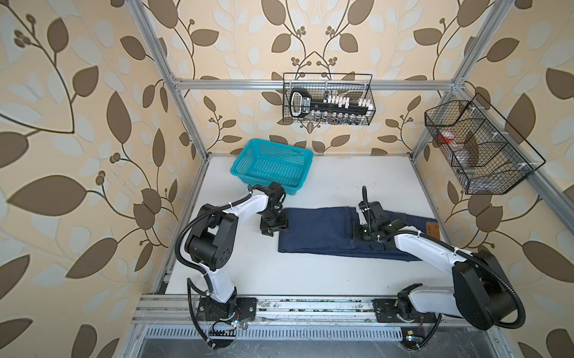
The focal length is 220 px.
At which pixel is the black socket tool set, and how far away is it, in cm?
(328, 108), 86.0 cm
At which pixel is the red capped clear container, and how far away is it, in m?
(447, 136), 0.823 m
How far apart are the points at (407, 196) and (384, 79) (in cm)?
55.0
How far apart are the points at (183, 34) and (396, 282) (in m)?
1.22
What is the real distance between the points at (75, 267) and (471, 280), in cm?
90.0
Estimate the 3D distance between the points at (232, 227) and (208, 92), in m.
0.73
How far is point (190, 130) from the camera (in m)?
1.12
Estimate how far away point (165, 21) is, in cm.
78.0
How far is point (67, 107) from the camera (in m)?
0.53
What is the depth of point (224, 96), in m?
0.99
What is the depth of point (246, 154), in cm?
113.5
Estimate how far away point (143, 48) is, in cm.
79.4
